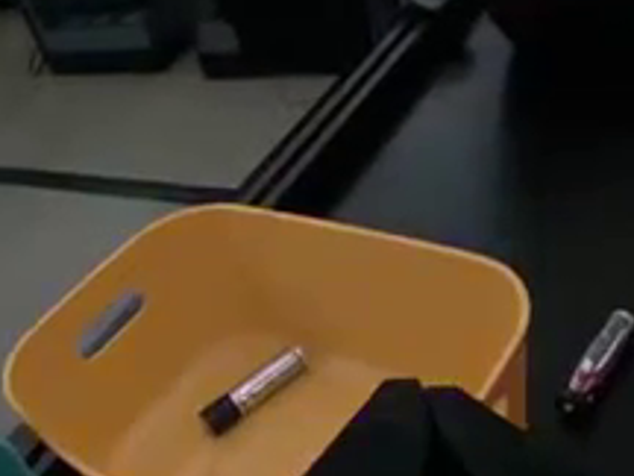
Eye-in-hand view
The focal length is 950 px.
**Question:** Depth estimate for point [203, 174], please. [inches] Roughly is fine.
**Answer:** ~86 inches

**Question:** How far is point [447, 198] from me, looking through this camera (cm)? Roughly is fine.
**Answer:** ~42 centimetres

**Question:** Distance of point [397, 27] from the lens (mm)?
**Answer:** ~530 millimetres

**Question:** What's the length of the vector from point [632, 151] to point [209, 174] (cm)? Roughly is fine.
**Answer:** ~183 centimetres

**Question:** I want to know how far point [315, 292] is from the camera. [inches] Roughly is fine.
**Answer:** ~13 inches

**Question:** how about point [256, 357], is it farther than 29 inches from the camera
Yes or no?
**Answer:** no

